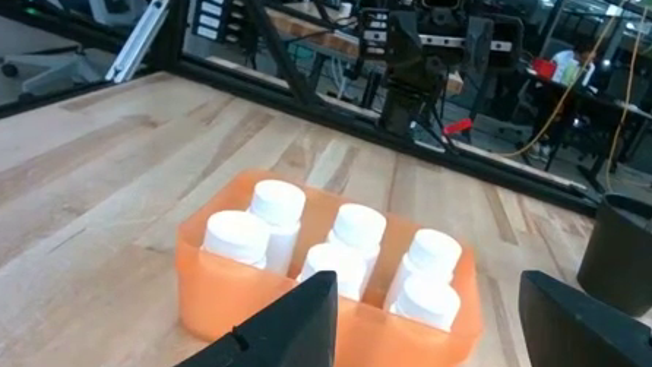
gripper aperture needed for the bottle @ (237, 237)? Roughly is fine. Reply in plain English.
Answer: The bottle @ (237, 237) measures 0.03 m across.
Depth to the orange basket, please. Roughly is fine. Reply in plain English.
Answer: As far as I can tell, the orange basket is 0.27 m from the camera.
